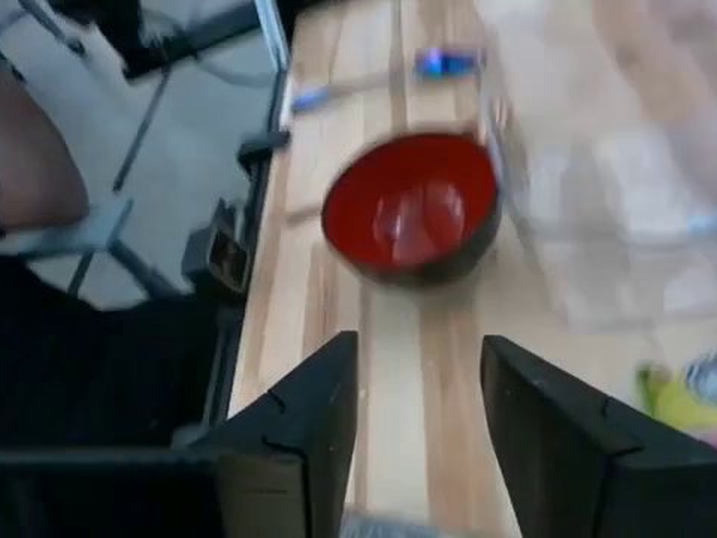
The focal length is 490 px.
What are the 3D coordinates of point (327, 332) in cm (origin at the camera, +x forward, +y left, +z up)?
(34.9, 2.2, -4.6)

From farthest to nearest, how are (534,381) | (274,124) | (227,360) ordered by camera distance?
(274,124)
(227,360)
(534,381)

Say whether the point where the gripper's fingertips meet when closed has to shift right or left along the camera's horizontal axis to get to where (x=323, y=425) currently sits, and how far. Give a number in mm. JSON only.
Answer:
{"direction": "left", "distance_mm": 20}

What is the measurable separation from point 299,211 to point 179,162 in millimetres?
2011

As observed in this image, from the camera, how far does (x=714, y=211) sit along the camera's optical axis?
287mm

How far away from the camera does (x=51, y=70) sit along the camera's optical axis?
365.9 cm

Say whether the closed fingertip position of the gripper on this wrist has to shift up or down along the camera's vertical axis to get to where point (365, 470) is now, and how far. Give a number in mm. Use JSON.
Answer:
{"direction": "down", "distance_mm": 99}

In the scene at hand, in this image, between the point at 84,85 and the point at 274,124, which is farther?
the point at 84,85

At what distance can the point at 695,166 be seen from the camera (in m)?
0.308

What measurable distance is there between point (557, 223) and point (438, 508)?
197 mm

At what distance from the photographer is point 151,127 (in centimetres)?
258.3

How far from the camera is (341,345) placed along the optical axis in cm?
9.6

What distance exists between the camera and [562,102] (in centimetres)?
38.6

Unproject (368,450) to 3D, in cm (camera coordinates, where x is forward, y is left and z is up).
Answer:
(29.0, -0.6, -10.9)

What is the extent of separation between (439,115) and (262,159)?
0.188 metres

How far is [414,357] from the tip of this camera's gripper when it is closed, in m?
0.208

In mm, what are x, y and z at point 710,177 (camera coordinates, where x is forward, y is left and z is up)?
(300, -226, 59)

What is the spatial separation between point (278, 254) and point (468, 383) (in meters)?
0.200

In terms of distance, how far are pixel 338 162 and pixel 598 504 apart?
0.417 m

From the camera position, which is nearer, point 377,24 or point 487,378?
point 487,378

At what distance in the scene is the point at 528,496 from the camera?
79 mm

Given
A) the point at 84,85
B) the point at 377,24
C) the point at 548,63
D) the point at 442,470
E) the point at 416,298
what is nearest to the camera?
the point at 442,470

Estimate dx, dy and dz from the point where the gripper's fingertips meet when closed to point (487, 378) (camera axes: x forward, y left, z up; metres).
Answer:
(-0.011, -0.012, -0.004)

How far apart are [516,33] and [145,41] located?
1.724 ft

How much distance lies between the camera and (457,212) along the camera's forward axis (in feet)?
1.055

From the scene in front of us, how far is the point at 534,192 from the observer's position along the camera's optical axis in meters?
0.347

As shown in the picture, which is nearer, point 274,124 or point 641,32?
point 641,32
